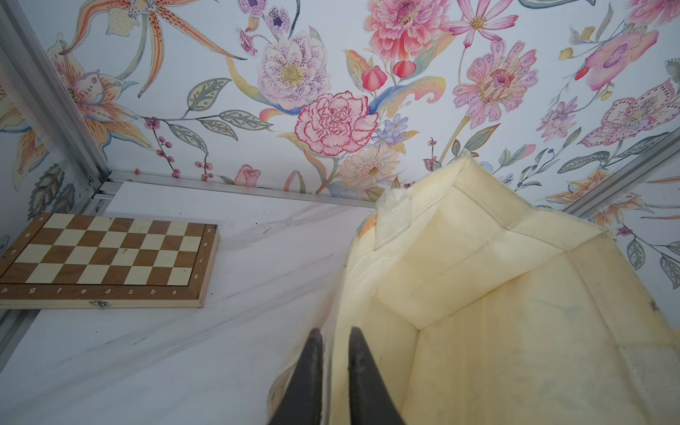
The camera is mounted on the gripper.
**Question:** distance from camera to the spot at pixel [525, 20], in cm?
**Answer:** About 36.4 cm

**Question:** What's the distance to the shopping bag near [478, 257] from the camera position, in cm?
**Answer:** About 23.8 cm

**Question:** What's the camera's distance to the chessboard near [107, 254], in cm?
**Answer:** About 33.5 cm

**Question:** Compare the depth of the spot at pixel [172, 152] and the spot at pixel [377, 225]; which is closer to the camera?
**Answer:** The spot at pixel [377, 225]

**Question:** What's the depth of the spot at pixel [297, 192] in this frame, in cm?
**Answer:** About 56.4 cm

